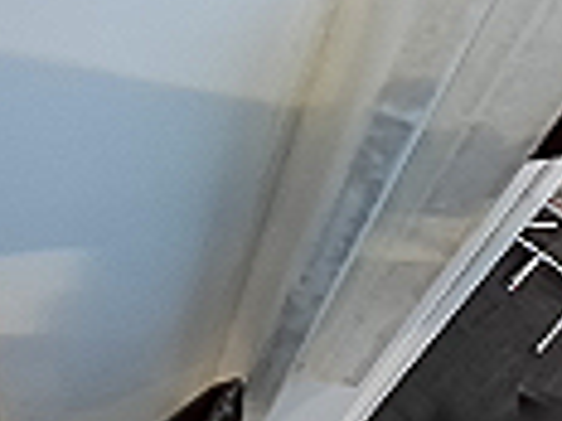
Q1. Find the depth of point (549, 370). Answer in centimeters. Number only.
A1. 147.0

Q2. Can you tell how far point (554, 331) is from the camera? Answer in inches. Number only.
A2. 63.8

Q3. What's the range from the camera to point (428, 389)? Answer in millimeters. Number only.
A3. 1305

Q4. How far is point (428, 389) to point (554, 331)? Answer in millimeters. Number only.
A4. 682

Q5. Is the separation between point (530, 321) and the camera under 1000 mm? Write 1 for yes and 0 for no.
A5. 0

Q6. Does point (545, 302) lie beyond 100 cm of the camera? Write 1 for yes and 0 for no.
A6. 1

